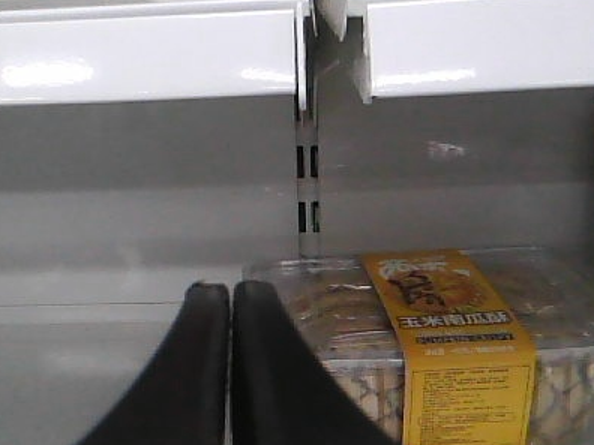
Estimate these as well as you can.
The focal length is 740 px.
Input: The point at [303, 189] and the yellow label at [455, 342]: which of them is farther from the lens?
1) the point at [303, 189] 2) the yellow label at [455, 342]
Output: 1
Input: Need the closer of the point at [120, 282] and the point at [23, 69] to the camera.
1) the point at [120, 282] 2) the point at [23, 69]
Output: 2
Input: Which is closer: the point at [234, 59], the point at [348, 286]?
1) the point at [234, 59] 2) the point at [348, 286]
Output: 1
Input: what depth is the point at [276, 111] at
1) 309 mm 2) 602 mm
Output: 2
